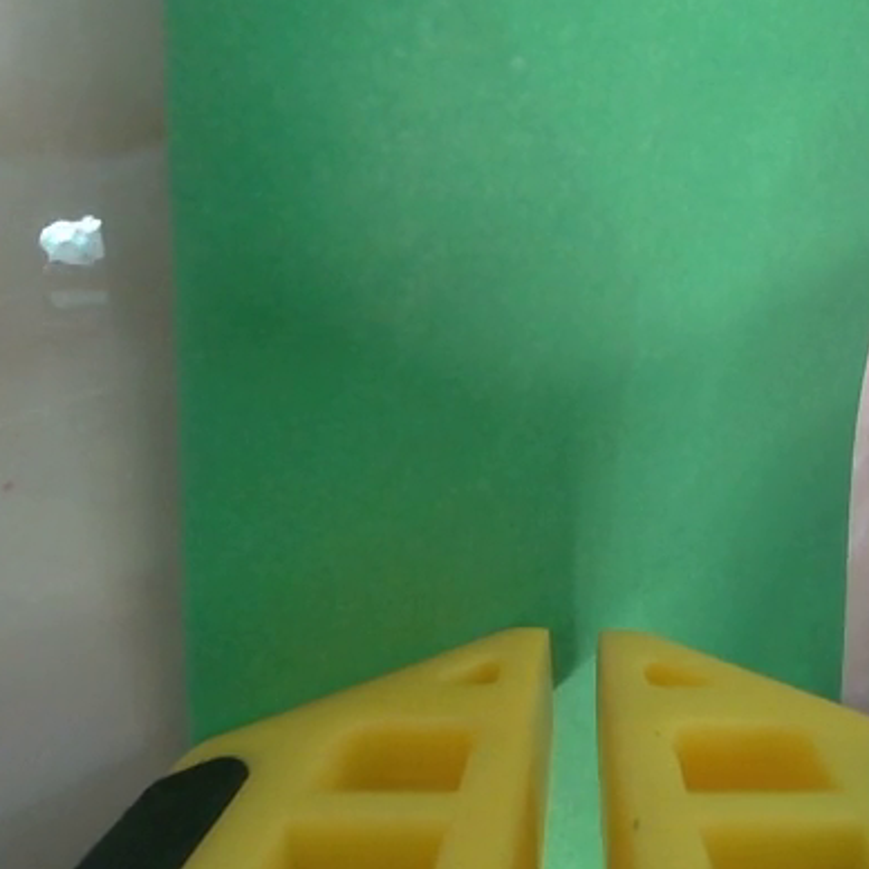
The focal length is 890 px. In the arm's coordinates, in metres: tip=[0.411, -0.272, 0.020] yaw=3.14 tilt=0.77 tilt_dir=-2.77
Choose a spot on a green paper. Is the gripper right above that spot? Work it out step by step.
Green paper: pixel (558, 95)
Where the gripper would land: (550, 655)
Error right in the image ≈ 0.002 m
Error up in the image ≈ 0.060 m
Image right, in the arm's axes = (cos(yaw), sin(yaw)) = (cos(3.14), sin(3.14)) = (-1.000, 0.002)
Image up, in the arm's axes = (-sin(yaw), cos(yaw)) = (-0.002, -1.000)
Move = error right · image right + error up · image up = 0.002 · (-1.000, 0.002) + 0.060 · (-0.002, -1.000) = (-0.002, -0.060) m
Target = tip + move = (0.411, -0.272) + (-0.002, -0.060) = (0.409, -0.332) m
Length of the move = √((-0.002)² + (-0.060)²) = 0.060 m
Lined up (within 0.02 m)? 0.060 ≥ 0.02, so no
